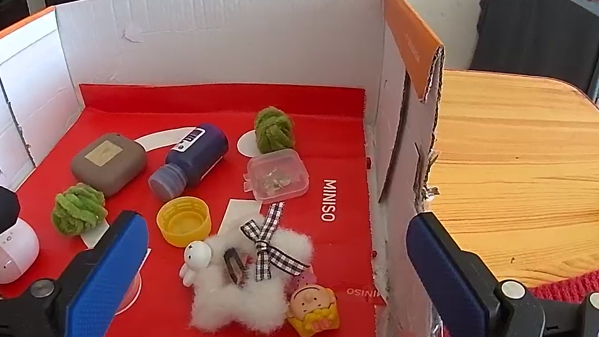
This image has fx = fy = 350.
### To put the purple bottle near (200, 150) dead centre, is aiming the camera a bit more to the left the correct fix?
Yes.

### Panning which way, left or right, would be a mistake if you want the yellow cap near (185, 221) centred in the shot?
Right.

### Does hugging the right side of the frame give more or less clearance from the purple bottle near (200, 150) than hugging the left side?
More.

